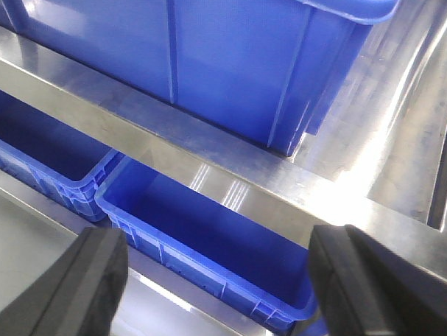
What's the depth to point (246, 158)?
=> 30.7 cm
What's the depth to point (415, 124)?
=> 37.1 cm
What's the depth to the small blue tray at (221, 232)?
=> 80.1 cm
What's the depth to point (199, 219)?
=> 81.7 cm
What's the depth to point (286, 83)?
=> 26.2 cm
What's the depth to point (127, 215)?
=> 64.5 cm
